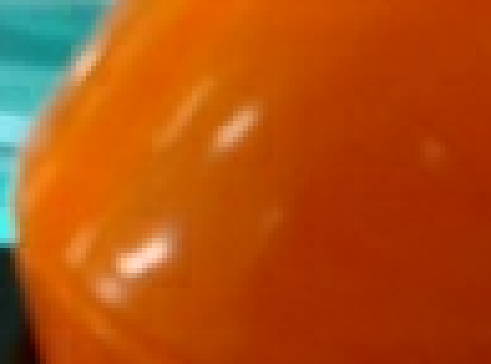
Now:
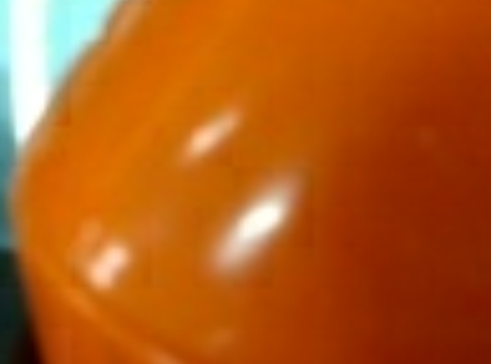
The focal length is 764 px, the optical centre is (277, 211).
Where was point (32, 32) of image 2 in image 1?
out of view
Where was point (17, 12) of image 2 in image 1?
out of view
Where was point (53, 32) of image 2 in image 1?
out of view
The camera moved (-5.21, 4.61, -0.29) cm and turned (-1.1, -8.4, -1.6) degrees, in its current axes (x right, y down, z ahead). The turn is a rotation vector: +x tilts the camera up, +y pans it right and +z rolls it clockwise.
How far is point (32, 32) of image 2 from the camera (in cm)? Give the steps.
Match in image 1: out of view, so can't triangulate
Estimated depth ~ 16.9 cm
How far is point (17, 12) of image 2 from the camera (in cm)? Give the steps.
Match in image 1: out of view, so can't triangulate
Estimated depth ~ 16.9 cm
